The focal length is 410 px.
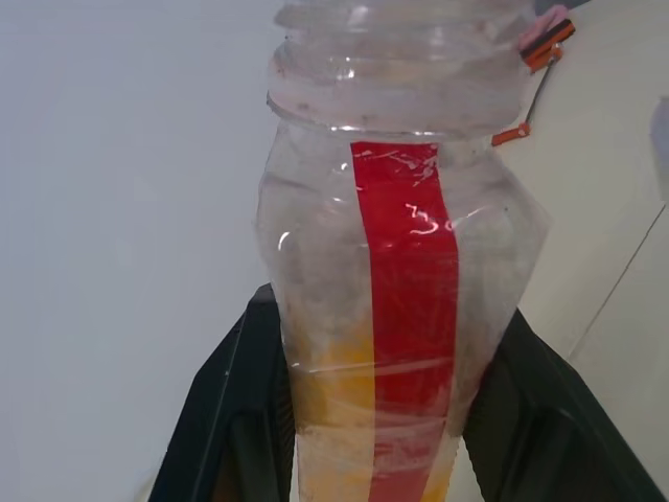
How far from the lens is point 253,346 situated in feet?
0.215

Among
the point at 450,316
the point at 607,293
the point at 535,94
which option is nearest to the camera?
the point at 450,316

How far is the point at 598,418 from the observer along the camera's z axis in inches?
2.41

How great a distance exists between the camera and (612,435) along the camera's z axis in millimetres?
61

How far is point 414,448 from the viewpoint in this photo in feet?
0.229

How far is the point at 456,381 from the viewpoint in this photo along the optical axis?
0.215 feet

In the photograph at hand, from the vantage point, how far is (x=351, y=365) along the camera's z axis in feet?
0.207

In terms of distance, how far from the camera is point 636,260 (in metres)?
0.269

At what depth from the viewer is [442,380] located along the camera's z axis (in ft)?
0.211

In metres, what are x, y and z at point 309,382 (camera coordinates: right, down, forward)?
(-0.004, 0.021, 0.067)

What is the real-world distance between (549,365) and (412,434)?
2.4 centimetres

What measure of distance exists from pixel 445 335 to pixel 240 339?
3.2 cm

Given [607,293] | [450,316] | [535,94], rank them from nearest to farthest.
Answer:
[450,316], [607,293], [535,94]

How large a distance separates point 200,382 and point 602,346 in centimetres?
26.1

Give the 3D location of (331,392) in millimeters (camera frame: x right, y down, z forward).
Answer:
(0, 22, 66)

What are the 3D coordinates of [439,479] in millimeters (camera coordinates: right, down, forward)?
(20, 42, 77)

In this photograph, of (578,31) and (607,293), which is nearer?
(607,293)

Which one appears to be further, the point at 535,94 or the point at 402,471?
the point at 535,94

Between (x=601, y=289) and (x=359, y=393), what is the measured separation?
27.2cm

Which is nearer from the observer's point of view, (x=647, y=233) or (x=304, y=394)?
(x=304, y=394)

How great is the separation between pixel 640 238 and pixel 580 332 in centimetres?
8.0

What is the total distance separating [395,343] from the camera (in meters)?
0.061
